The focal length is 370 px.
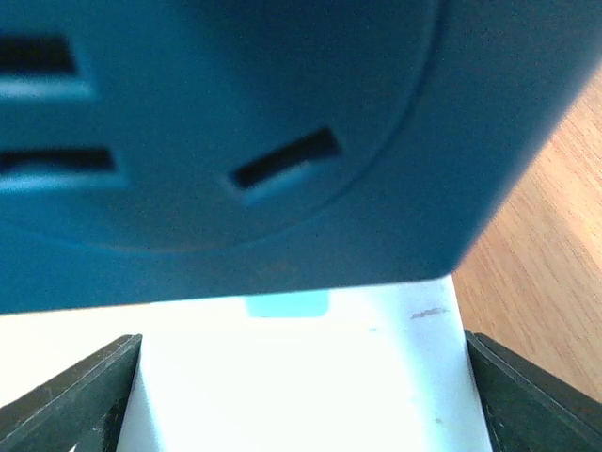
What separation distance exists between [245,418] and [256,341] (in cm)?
1.6

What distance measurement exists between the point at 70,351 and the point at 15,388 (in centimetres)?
1.7

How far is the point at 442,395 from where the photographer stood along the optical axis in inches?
3.14

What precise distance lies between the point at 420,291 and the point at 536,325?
0.184 feet

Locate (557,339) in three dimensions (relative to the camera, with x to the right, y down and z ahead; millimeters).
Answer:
(83, 37, 117)

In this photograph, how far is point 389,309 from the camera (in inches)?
3.58

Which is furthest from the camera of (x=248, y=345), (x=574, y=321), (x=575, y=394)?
(x=574, y=321)

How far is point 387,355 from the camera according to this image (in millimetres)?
85

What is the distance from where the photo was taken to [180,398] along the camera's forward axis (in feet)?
0.261

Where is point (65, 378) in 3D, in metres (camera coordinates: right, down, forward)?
(-0.043, 0.029, 0.068)

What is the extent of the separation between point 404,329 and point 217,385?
4.5cm

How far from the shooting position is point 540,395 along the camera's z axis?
6.2 centimetres

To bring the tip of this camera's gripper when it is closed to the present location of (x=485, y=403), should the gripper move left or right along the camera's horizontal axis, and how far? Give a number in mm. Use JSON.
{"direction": "right", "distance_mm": 41}

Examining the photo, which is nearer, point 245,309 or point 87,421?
point 87,421

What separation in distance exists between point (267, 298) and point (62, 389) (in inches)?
1.76

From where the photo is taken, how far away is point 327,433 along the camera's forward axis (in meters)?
0.076

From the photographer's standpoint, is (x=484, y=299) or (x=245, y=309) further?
(x=484, y=299)

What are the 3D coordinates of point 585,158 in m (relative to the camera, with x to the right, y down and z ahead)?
(0.125, -0.028, 0.159)

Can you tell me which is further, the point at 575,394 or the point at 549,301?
the point at 549,301

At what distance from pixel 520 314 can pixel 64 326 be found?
150mm

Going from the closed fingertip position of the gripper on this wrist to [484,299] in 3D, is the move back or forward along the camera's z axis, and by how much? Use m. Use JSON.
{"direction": "forward", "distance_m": 0.029}

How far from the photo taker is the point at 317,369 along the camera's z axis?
0.083m

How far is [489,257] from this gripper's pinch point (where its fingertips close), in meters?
0.081

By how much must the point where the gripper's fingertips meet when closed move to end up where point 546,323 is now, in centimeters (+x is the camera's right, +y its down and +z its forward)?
(8.1, -0.1, 2.5)

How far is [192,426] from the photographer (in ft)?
0.253

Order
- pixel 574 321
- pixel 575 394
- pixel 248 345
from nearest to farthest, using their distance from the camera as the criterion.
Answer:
pixel 575 394, pixel 248 345, pixel 574 321

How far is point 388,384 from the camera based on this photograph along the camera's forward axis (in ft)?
0.267
